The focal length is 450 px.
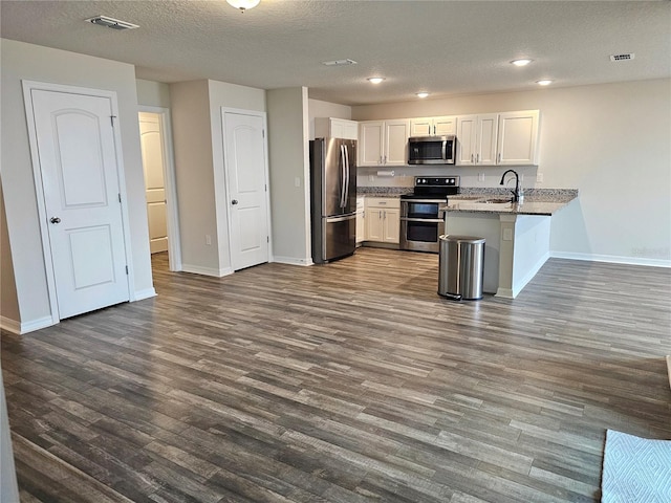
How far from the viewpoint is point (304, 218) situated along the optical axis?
255 inches

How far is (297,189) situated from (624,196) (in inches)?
178

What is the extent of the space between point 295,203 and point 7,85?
3573 mm

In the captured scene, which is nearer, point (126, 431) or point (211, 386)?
point (126, 431)

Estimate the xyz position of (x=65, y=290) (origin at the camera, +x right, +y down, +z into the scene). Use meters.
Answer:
(-2.56, 0.37, 4.29)

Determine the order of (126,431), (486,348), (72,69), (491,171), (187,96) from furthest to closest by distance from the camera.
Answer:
(491,171)
(187,96)
(72,69)
(486,348)
(126,431)

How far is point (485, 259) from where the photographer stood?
196 inches

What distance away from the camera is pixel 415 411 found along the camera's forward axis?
267cm

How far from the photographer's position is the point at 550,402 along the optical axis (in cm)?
274

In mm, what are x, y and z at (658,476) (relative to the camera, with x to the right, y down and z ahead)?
(1503, 1045, 2104)

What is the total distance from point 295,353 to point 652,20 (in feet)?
11.9

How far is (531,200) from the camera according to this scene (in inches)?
241

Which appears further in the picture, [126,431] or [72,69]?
[72,69]

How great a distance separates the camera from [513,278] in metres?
4.79

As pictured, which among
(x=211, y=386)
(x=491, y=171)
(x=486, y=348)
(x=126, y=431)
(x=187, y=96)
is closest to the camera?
(x=126, y=431)

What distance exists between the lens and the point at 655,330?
12.6ft

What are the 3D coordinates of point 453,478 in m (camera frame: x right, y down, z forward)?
(0.55, 1.06, 2.11)

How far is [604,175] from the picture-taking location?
20.7 feet

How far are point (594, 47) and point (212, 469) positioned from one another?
4532 millimetres

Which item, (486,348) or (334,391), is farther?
(486,348)

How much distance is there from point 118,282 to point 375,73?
3.65 m

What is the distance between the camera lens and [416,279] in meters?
5.69

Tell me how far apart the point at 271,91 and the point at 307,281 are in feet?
9.20
